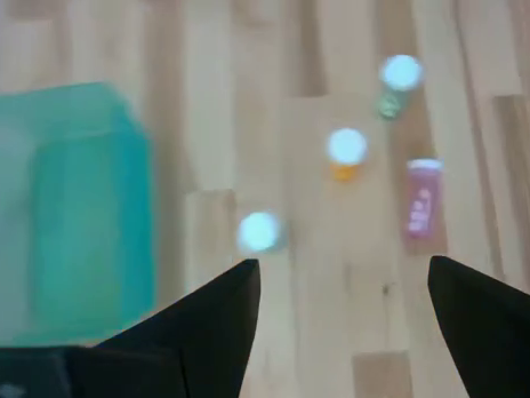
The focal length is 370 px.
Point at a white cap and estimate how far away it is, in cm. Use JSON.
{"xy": [346, 143], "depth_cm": 26.5}
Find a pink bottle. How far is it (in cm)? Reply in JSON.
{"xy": [425, 167], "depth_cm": 30.1}
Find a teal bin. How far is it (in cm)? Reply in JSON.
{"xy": [49, 199], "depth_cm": 32.8}
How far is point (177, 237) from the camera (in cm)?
31.9
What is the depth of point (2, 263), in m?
0.318
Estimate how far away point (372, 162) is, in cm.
32.6
